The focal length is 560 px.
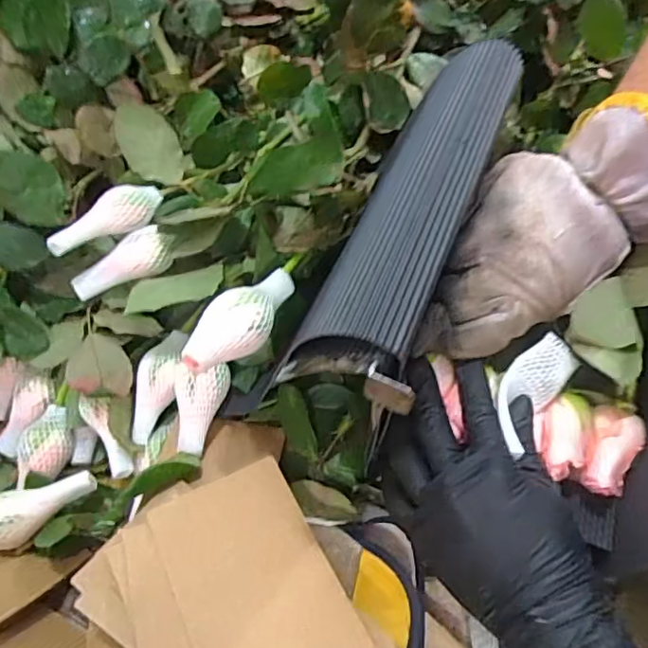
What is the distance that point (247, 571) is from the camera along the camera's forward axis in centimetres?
30.3

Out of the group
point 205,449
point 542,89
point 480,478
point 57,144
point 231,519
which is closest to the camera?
point 480,478

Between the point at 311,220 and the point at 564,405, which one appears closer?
the point at 564,405

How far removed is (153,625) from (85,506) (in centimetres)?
13.4

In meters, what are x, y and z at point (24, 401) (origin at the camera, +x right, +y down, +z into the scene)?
(-0.220, 0.057, 0.412)

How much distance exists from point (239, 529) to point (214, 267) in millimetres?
176

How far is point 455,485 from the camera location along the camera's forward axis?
0.932 feet

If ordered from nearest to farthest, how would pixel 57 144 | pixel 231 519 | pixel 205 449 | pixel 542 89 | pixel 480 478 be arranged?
pixel 480 478 < pixel 231 519 < pixel 205 449 < pixel 57 144 < pixel 542 89

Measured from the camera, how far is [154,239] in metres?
0.402

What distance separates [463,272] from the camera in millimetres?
335

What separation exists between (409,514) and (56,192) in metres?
0.302

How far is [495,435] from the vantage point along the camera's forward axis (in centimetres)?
29.5

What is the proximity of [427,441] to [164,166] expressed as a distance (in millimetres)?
286

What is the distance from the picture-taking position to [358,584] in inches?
12.53

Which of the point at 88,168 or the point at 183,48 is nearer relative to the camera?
the point at 88,168

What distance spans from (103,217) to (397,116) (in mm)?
221

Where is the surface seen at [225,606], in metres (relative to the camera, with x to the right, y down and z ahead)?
(-0.051, 0.146, 0.290)

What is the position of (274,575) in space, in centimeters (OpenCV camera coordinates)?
(-2.7, 13.6, 30.3)

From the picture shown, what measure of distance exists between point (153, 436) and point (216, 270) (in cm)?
12.3

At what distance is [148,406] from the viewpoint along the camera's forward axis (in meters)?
0.393

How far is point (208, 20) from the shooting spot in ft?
1.621

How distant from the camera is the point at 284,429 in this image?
0.383m

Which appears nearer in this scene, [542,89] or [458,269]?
[458,269]
